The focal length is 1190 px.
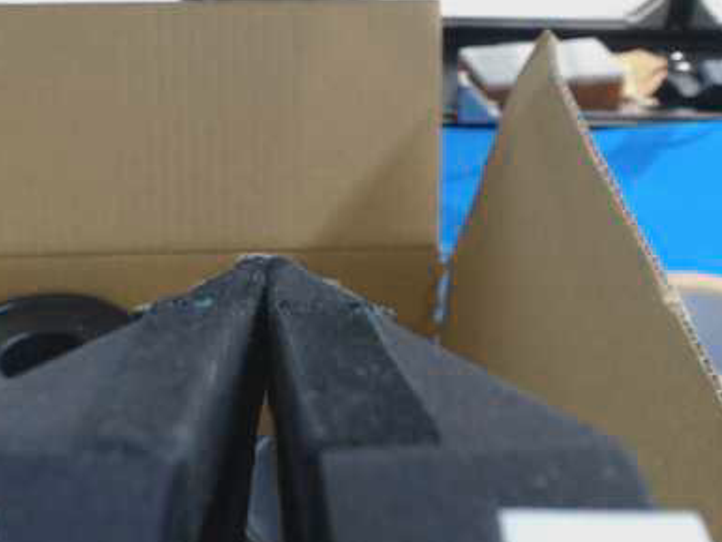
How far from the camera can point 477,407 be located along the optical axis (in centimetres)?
9.0

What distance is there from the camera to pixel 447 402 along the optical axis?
0.302 feet

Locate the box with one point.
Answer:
(184,124)

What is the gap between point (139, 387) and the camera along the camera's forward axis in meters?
0.09

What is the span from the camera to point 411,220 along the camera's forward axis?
503 millimetres

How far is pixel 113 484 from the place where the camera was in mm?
72

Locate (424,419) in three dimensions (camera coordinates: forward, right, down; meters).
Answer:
(0.087, 0.005, 0.011)

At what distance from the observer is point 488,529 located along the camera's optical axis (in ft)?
0.23

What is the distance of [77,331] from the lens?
46.9 centimetres

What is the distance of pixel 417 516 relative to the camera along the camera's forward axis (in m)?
0.07
